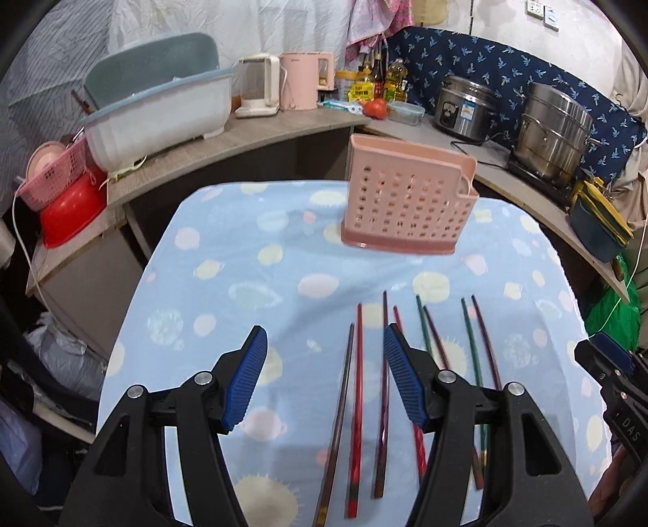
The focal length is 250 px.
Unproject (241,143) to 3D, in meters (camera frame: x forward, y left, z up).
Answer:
(0.510, 0.191, 0.277)

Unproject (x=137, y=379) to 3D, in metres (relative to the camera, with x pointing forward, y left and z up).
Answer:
(0.200, 0.213, -0.132)

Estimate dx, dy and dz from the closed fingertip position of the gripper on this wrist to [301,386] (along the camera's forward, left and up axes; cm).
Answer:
(9.3, 2.3, -8.6)

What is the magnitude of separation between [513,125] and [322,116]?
91.9 centimetres

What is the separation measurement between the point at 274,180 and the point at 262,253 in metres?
0.796

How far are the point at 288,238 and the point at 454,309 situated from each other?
25.0cm

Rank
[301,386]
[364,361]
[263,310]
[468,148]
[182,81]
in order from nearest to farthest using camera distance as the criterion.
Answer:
1. [301,386]
2. [364,361]
3. [263,310]
4. [182,81]
5. [468,148]

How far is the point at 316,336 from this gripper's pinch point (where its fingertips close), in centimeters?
14.0

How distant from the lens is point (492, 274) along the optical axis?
325mm

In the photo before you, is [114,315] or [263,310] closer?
[263,310]

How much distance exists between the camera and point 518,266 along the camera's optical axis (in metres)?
0.335

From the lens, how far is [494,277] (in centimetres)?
32.2

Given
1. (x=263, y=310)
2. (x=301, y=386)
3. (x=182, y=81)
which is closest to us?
(x=301, y=386)

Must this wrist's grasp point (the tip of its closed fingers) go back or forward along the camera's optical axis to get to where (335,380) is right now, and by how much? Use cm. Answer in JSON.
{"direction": "forward", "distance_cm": 9.9}

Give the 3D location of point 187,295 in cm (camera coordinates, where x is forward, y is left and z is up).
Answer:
(28.8, 17.8, -4.2)

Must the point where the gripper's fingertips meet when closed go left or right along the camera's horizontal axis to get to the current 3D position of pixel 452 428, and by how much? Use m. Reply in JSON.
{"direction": "right", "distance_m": 0.035}

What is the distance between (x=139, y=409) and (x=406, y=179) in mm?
311

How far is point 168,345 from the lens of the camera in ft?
0.780

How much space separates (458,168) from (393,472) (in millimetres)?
337

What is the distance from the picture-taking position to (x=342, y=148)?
0.856 m

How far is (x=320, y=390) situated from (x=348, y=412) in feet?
0.115

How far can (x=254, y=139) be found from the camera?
53.2 cm

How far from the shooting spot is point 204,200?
40.8 cm

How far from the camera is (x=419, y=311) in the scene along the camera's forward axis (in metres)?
0.288

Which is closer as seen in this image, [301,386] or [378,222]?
[301,386]

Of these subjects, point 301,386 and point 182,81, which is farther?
point 182,81

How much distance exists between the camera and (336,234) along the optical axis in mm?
376
